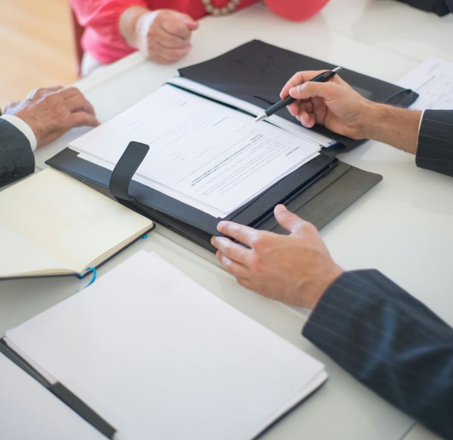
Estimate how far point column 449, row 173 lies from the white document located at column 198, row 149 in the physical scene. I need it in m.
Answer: 0.290 m
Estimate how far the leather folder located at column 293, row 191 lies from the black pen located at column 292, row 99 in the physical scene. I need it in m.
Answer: 0.142 m
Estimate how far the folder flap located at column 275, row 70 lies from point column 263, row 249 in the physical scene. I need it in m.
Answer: 0.347 m
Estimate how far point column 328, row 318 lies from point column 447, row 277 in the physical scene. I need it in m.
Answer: 0.146 m
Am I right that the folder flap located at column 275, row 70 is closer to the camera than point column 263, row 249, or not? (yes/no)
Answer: no
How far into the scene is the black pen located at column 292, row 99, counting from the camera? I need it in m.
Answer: 1.019 m
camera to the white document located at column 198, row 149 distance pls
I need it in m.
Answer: 0.985 m
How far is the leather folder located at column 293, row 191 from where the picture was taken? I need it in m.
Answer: 0.934 m
